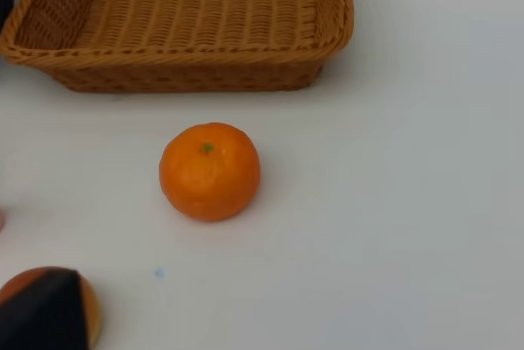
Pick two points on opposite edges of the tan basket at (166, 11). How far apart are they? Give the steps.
Physical size: about 29.4 cm
Edge pixels: (8, 18), (352, 7)
Size in the image = sqrt((352 - 8)^2 + (18 - 7)^2) = 344 px
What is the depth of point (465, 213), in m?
0.45
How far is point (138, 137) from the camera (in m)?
0.53
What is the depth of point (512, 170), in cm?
47.8
